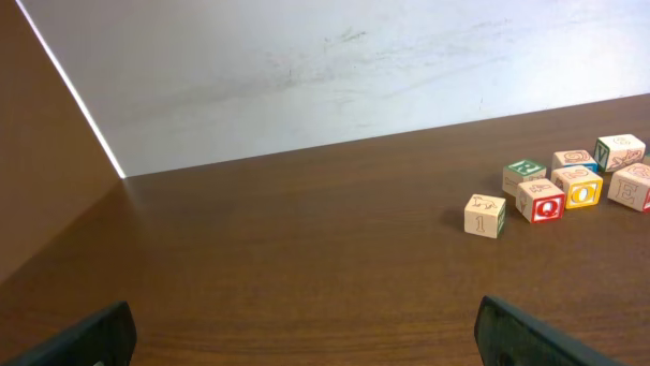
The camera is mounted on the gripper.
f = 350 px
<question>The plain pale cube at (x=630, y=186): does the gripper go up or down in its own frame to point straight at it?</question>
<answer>In the tool frame, pointing straight at the plain pale cube at (x=630, y=186) requires the gripper to move down.</answer>
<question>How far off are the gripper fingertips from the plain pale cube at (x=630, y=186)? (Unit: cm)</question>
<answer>The plain pale cube at (x=630, y=186) lies roughly 37.9 cm from the fingertips.</answer>
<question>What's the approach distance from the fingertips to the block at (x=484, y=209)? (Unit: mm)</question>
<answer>To be level with the block at (x=484, y=209), the gripper must still advance 223 mm.</answer>
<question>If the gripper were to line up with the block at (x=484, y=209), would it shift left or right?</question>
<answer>The side of the gripper that the block at (x=484, y=209) is on is the right.</answer>
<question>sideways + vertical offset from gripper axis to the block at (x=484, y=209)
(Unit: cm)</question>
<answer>In gripper coordinates, pointing the fingers straight at the block at (x=484, y=209) calls for a shift of 17.0 cm to the right and 8.8 cm down.</answer>
